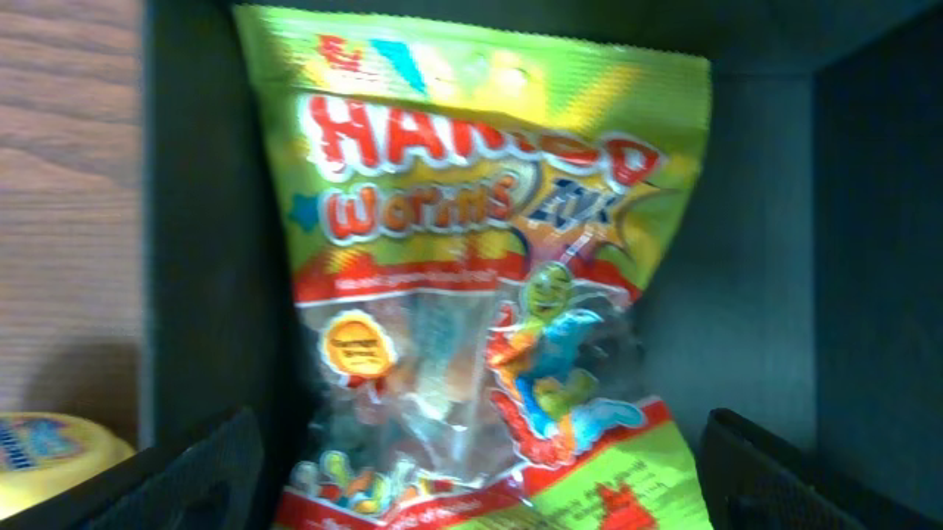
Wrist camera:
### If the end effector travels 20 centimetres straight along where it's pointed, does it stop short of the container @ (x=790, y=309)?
No.

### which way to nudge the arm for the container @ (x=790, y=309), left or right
Right.

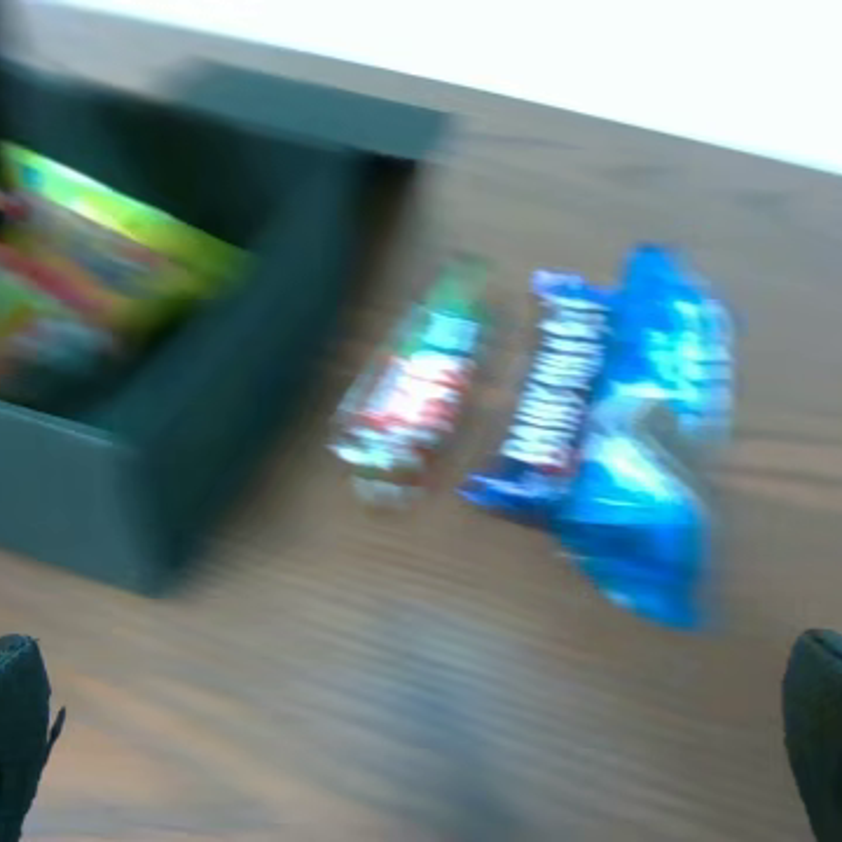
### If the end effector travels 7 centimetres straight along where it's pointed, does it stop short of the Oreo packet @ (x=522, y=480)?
Yes.

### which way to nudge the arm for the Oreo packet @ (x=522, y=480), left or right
Right.

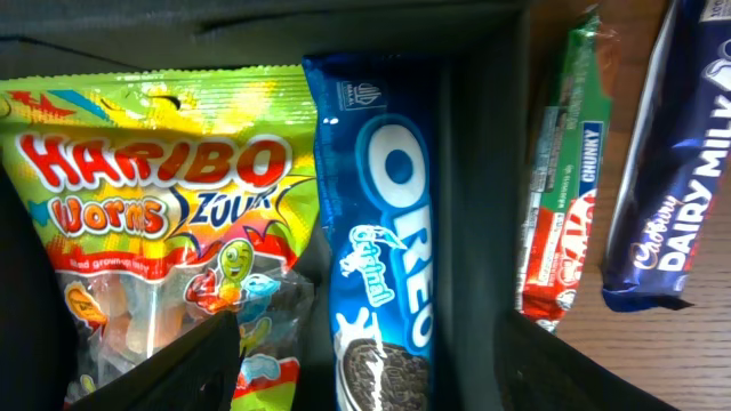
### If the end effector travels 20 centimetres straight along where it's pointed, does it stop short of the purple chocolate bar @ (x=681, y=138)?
No.

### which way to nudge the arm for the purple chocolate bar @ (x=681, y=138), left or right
Right.

